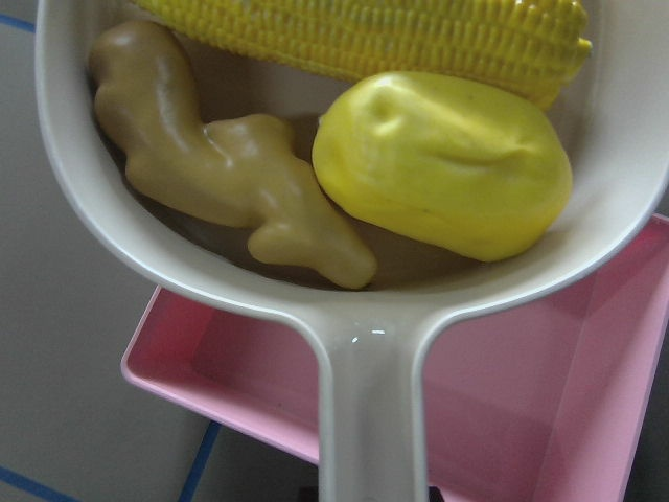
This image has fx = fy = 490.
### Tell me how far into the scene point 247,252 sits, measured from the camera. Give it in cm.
Maybe 17.7 centimeters.

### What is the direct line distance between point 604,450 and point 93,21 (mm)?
About 367 millimeters apart.

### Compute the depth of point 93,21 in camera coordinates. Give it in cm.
The camera is 17.3 centimeters from point 93,21.

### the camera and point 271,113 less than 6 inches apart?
no

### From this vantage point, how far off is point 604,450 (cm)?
The camera is 31.7 centimeters from point 604,450.

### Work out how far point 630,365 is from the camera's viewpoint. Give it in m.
Around 0.326 meters.

